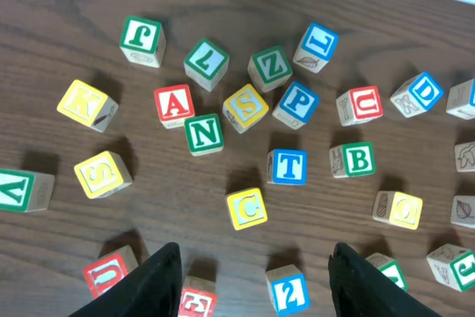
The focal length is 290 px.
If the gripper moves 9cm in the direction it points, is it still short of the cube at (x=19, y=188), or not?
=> yes
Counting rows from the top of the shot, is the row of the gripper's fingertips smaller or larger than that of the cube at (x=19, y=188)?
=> The row number is larger for the gripper's fingertips.
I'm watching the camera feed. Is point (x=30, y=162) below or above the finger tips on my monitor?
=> In the photo, point (x=30, y=162) is above the finger tips.
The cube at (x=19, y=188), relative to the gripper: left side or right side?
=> Easy: left.
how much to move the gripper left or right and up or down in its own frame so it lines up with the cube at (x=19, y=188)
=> Shift 18.1cm left and 4.5cm down.
